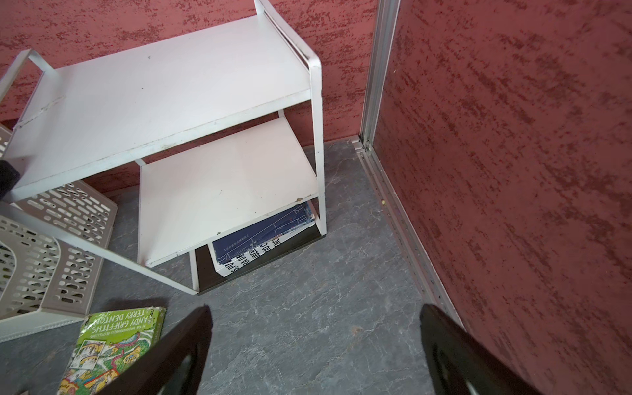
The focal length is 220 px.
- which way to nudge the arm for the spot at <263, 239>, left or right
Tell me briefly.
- Left.
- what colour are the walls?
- dark red
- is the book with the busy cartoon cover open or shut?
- shut
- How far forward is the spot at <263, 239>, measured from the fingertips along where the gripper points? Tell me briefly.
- The spot at <263, 239>: 0.291 metres.
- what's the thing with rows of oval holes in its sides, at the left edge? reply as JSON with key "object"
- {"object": "plastic basket"}
